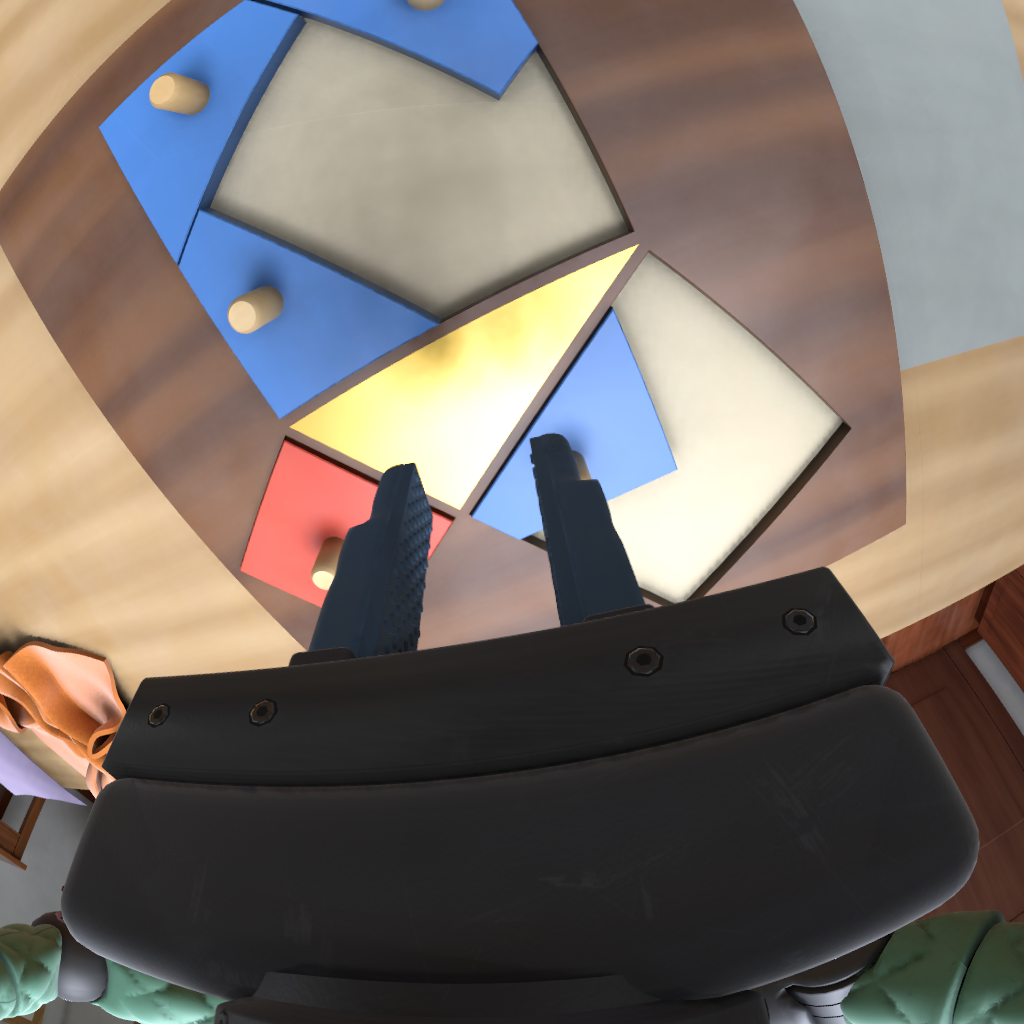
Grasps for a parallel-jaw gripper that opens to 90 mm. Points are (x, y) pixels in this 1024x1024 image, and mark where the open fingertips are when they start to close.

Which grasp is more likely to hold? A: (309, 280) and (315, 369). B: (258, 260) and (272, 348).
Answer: B

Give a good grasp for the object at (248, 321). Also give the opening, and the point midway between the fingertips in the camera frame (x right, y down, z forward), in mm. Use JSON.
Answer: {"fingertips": [[245, 261], [284, 347]], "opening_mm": 35, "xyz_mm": [-87, -73, 160]}

